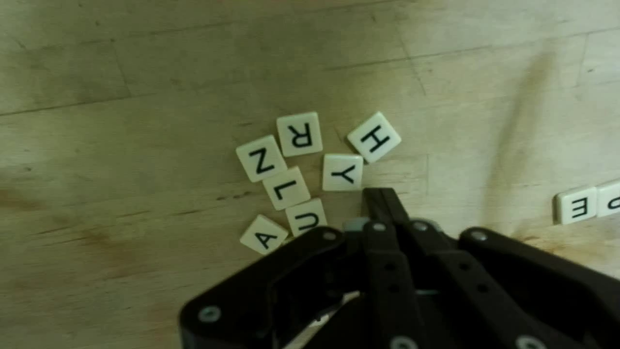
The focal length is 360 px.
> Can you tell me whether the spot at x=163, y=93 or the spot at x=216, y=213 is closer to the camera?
spot at x=163, y=93
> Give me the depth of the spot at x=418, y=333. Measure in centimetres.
7.1
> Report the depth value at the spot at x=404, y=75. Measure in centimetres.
15.6
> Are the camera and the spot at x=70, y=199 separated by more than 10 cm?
Yes.
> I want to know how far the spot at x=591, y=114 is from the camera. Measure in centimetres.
17.0
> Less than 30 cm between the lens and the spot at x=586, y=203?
Yes.
